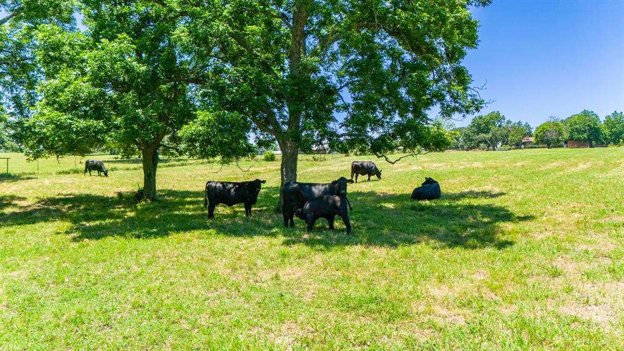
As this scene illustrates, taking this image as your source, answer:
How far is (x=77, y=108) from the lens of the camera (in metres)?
11.3

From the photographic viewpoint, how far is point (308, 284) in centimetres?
591

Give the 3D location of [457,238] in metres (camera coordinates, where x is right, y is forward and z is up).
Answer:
(3.90, 8.73, -1.69)

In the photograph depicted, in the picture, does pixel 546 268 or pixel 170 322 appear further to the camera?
pixel 546 268

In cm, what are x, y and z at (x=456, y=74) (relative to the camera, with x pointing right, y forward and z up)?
(581, 1310, 405)

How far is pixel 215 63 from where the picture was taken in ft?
41.7

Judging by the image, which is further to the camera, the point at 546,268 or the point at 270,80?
the point at 270,80

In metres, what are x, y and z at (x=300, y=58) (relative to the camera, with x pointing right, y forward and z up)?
(-0.44, 12.74, 4.58)

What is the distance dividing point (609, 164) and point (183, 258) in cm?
2831

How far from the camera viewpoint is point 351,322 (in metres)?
4.59

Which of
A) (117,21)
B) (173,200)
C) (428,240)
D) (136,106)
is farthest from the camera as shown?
(173,200)

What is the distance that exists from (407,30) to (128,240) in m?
11.3

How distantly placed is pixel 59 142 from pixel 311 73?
9.35 meters

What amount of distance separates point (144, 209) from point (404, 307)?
1329 centimetres

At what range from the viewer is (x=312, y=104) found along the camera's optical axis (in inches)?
461

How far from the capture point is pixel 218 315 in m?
4.86

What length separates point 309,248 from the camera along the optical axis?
7.88 m

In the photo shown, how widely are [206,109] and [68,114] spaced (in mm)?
4634

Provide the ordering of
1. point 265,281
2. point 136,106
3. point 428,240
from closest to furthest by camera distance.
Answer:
point 265,281 < point 428,240 < point 136,106

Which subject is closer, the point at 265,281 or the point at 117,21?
the point at 265,281

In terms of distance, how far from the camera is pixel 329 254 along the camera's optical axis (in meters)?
7.44

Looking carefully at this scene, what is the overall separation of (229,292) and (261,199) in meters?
11.9

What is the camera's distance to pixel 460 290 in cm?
542
